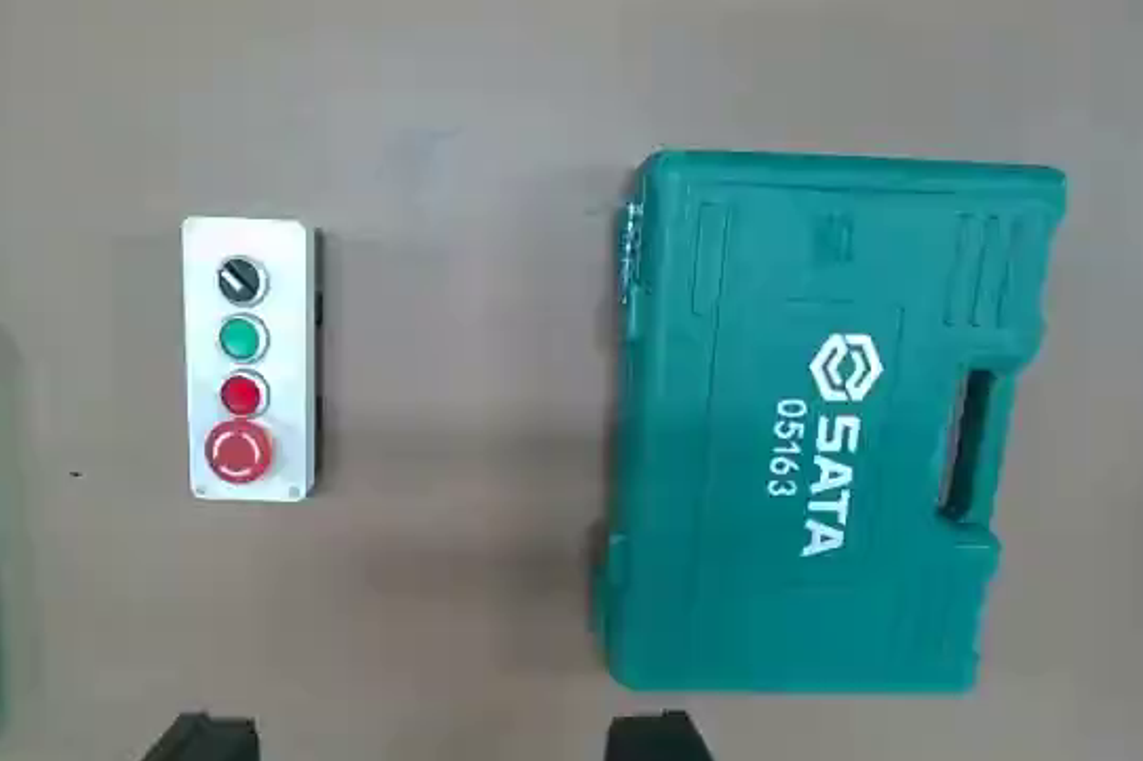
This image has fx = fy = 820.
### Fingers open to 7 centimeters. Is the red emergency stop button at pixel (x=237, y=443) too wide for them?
no

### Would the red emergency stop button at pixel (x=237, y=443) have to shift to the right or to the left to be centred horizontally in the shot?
right

